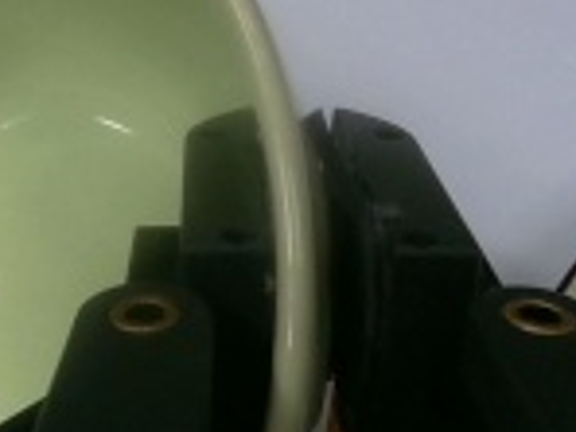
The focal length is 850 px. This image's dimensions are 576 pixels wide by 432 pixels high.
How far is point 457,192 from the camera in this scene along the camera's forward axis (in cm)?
21.4

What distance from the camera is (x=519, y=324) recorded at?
71 mm

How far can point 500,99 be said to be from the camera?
228mm

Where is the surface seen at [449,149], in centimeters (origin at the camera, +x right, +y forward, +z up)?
(4.1, 22.1, 1.7)

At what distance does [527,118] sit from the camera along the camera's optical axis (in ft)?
0.738

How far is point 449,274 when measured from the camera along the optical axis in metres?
0.075

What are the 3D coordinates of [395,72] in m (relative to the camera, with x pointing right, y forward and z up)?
(0.029, 0.233, 0.040)

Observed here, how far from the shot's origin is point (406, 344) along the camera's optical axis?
0.075 m

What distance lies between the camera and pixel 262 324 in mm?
76

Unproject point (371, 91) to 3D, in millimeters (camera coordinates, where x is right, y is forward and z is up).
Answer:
(22, 230, 34)

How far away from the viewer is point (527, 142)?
222mm

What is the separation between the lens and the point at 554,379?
0.212 feet
